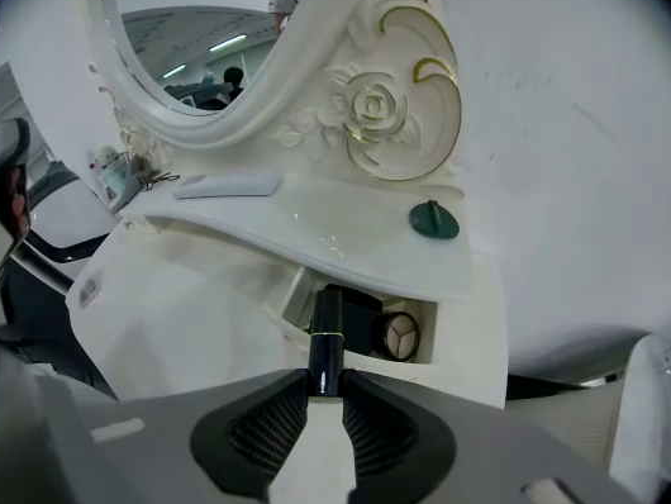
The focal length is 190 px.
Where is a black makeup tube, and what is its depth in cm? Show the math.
Pixel: (326, 345)
Endpoints: (310, 341), (344, 342)
Size in the image = √((344 − 310)² + (342 − 341)²) = 34 px
Real size ≈ 2.1 cm
Depth = focal length × real size / size in the image = 190 × 2.1 / 34 = 11.7 cm
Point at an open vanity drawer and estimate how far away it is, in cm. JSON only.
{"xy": [291, 302], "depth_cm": 18.0}
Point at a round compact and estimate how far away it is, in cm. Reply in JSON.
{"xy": [400, 334], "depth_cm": 18.1}
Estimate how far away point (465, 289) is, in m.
0.148
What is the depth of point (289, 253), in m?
0.183
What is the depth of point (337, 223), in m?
0.196
